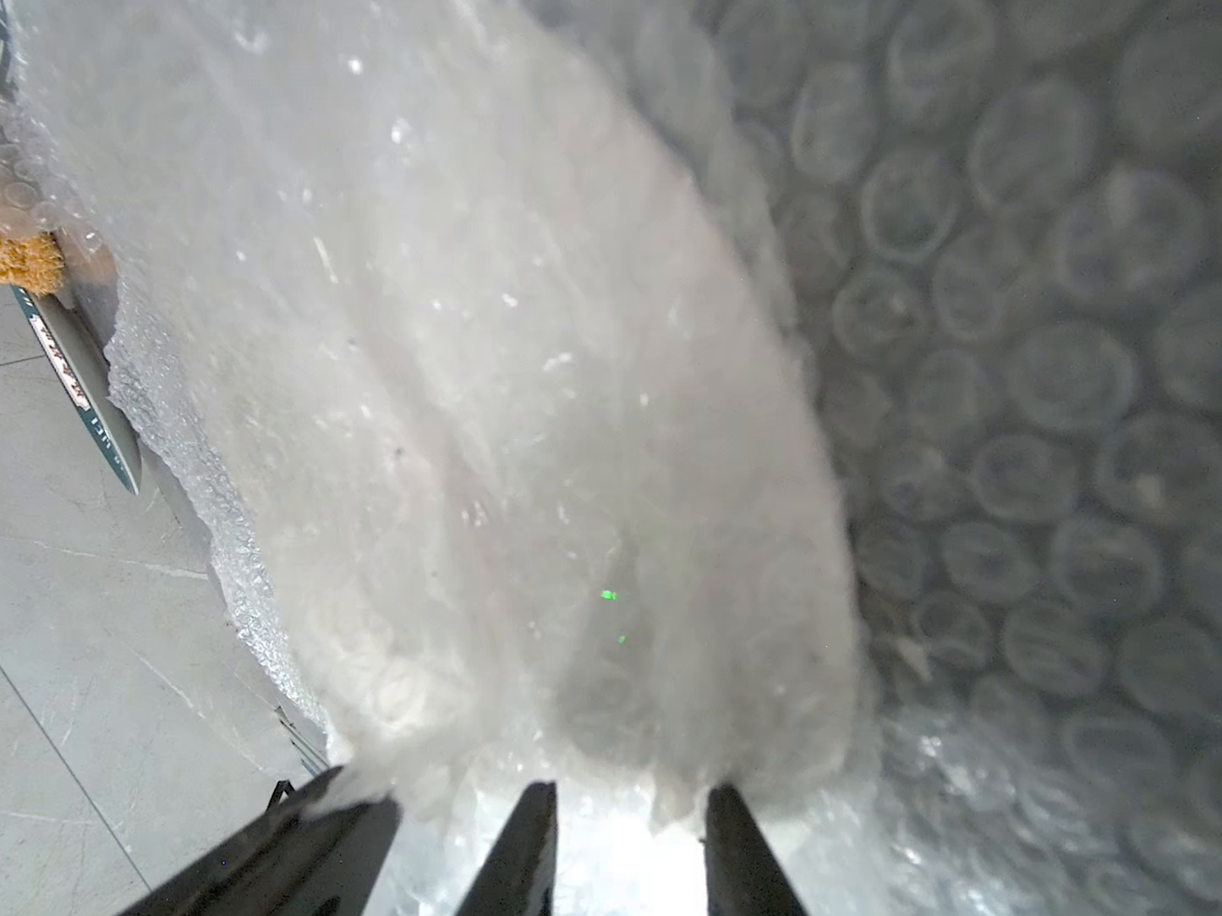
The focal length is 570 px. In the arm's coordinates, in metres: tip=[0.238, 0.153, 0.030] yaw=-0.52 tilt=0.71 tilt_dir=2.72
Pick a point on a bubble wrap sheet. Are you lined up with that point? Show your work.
Bubble wrap sheet: pixel (1115, 205)
Where the gripper would land if lowered vertically: (680, 773)
Offset right in the image ~ 0.032 m
Offset up in the image ~ 0.086 m
Image right, in the arm's axes = (cos(yaw), sin(yaw)) = (cos(-0.52), sin(-0.52)) = (0.868, -0.497)
Image up, in the arm's axes = (-sin(yaw), cos(yaw)) = (0.497, 0.868)
Move = offset right * image right + offset up * image up = 0.032 * (0.868, -0.497) + 0.086 * (0.497, 0.868) = (0.071, 0.059) m
Goal = tip + move = (0.238, 0.153) + (0.071, 0.059) = (0.309, 0.212) m
Distance to move = sqrt(0.071**2 + 0.059**2) = 0.092 m
Lined up (within 0.02 m)? 0.092 >= 0.02, so no
